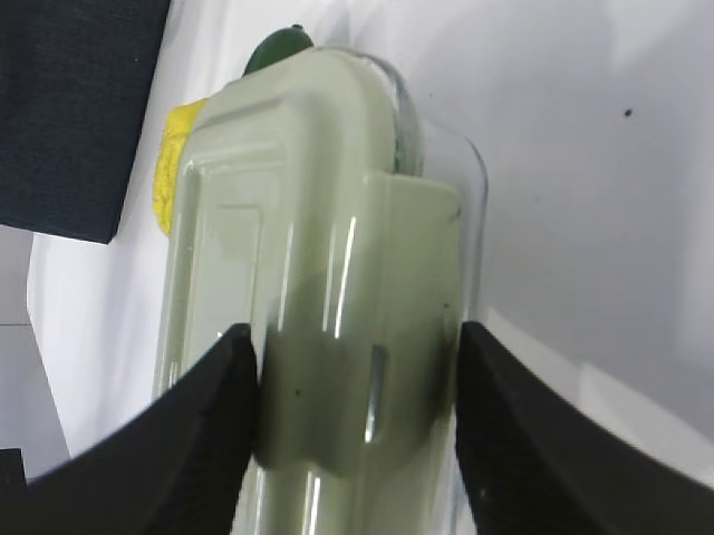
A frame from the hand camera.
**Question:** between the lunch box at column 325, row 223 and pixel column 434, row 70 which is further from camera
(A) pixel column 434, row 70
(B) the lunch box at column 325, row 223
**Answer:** (A) pixel column 434, row 70

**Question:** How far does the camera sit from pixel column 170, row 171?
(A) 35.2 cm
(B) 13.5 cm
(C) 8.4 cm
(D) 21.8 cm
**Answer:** (D) 21.8 cm

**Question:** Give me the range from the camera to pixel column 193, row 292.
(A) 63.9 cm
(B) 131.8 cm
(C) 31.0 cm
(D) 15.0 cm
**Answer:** (D) 15.0 cm

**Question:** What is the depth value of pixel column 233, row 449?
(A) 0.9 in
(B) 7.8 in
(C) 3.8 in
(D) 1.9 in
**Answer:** (C) 3.8 in

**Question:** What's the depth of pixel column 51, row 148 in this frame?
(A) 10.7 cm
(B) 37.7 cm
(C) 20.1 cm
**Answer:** (B) 37.7 cm

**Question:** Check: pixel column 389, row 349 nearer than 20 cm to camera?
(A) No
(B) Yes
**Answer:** (B) Yes

